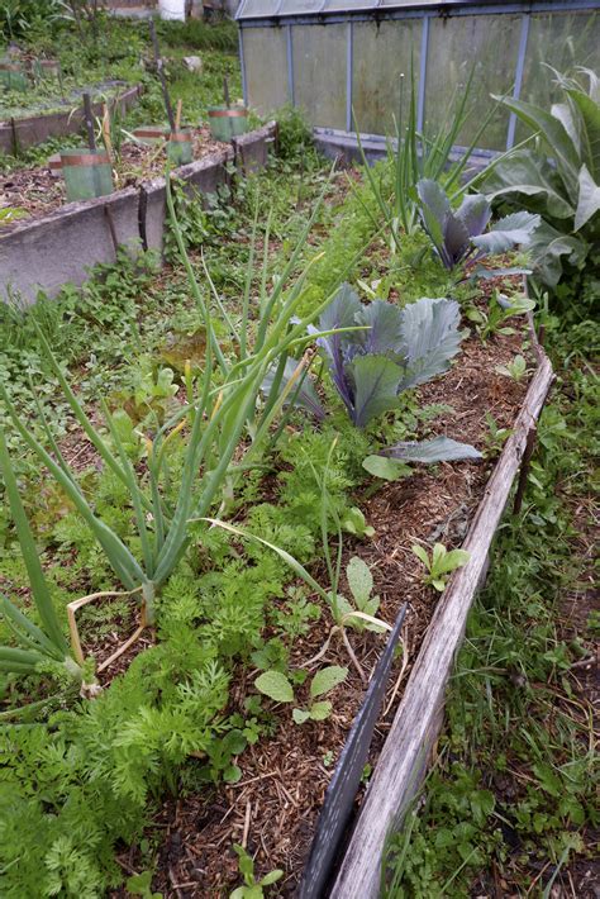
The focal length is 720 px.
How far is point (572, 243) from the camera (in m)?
2.17
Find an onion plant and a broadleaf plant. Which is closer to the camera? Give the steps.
Onion plant: pixel (420, 157), depth ~ 208.9 cm
Broadleaf plant: pixel (384, 348), depth ~ 136.7 cm
Depths: 136.7 < 208.9
Closer: broadleaf plant
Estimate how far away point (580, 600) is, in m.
1.53
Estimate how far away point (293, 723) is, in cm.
107.5
